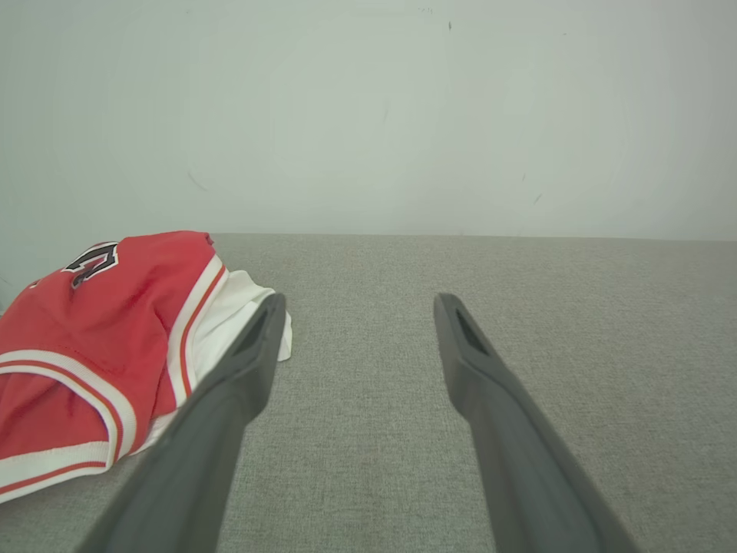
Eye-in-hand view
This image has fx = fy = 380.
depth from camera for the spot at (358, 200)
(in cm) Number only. 61.0
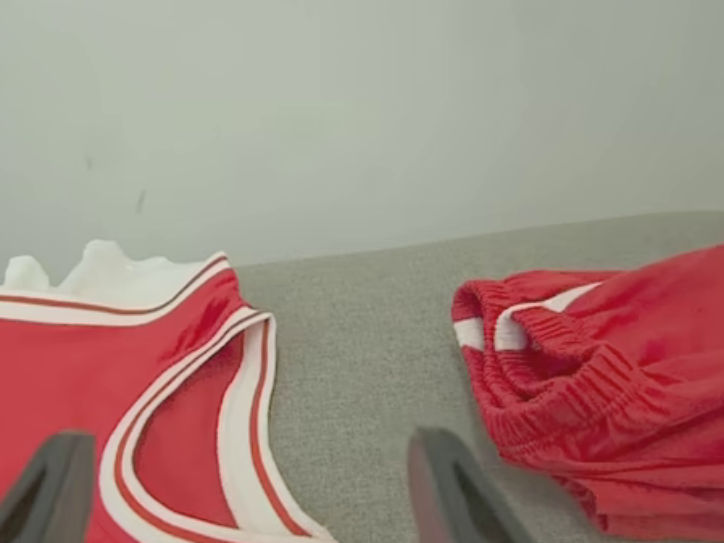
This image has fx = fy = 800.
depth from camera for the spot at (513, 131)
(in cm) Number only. 61.8
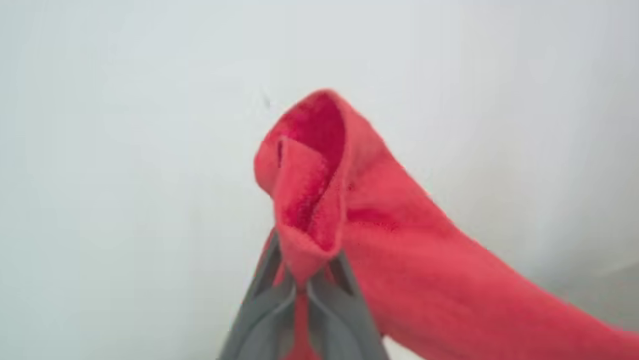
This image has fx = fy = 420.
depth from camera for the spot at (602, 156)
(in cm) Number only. 50.8
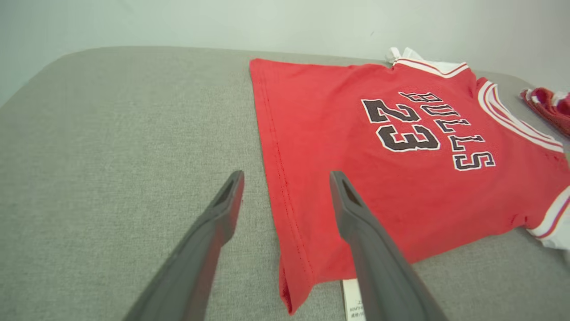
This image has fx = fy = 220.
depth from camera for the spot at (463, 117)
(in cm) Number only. 30.0
